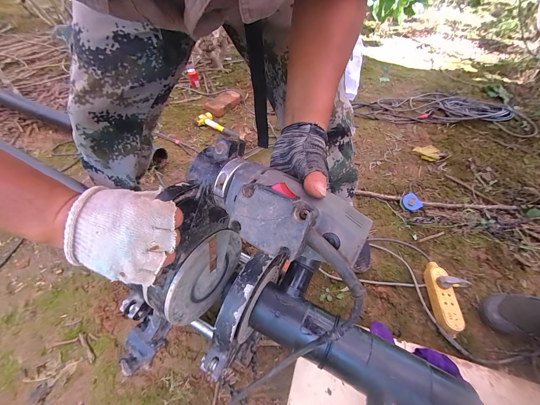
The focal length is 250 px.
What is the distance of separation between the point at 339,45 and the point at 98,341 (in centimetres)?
85.1

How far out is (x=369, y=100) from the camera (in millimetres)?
1609

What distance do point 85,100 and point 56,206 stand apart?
40.2cm

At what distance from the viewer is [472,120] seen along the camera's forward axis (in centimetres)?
141.2

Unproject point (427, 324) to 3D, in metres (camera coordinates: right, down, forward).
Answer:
(0.424, 0.329, 0.679)

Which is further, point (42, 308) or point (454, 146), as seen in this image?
point (454, 146)

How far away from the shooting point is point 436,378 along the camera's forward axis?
38.4 centimetres

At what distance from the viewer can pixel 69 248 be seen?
0.255 metres

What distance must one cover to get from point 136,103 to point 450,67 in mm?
2653

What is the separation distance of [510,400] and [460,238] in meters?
0.490

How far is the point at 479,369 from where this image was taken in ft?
1.962

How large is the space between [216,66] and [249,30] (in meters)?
1.751

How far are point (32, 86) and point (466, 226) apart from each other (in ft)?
9.741

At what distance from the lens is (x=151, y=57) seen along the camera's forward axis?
523mm

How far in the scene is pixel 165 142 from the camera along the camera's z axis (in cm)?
135.5

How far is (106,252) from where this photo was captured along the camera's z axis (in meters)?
0.256

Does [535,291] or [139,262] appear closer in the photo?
[139,262]

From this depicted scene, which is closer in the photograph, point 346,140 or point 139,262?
point 139,262

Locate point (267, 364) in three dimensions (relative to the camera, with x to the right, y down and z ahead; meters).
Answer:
(-0.006, 0.412, 0.640)

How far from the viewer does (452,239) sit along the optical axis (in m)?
0.900

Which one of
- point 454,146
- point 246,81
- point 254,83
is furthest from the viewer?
point 246,81

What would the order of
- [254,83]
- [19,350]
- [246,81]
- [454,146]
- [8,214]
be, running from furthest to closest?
[246,81] → [454,146] → [19,350] → [254,83] → [8,214]

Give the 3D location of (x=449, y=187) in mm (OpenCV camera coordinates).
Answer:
(786, -66, 1104)
